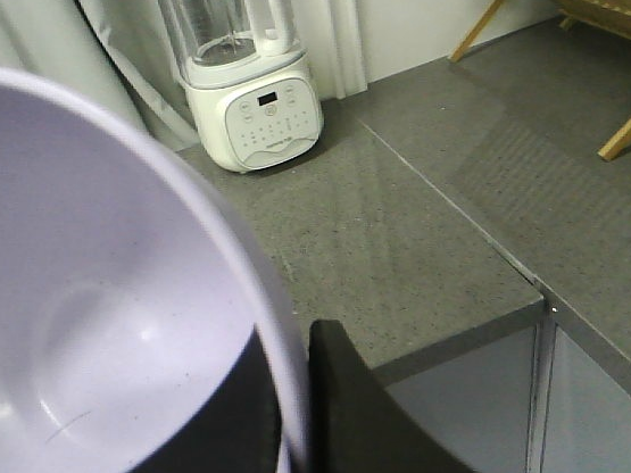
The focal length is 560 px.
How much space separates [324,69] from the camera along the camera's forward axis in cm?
105.9

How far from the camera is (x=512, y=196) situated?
2.456 ft

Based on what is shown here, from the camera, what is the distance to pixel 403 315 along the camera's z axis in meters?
0.624

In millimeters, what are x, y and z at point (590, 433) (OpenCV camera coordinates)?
(312, 224, 656)

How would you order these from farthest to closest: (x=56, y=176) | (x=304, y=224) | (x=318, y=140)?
(x=318, y=140) > (x=304, y=224) > (x=56, y=176)

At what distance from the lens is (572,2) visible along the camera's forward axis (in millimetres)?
935

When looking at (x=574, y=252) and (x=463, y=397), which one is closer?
(x=574, y=252)

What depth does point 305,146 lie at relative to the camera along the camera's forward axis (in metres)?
0.903

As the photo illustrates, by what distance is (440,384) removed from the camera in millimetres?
665

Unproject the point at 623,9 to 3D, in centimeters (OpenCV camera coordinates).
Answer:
(43.1, -31.8, 79.2)

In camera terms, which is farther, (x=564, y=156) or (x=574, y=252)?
(x=564, y=156)

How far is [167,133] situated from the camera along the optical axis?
1.042 meters

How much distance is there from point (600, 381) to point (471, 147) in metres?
0.393

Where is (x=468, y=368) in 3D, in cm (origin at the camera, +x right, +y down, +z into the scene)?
(17.8, 15.4, 66.4)

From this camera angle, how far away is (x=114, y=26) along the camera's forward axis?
3.002 ft

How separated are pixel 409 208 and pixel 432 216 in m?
0.037

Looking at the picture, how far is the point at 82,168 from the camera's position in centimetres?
13.8

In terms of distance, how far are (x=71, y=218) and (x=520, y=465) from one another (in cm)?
87.9

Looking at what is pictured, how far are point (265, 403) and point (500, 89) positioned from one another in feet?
3.294

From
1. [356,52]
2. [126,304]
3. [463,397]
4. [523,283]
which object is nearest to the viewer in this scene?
[126,304]

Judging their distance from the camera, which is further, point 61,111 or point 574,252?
point 574,252

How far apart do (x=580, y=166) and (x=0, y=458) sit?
77.6cm
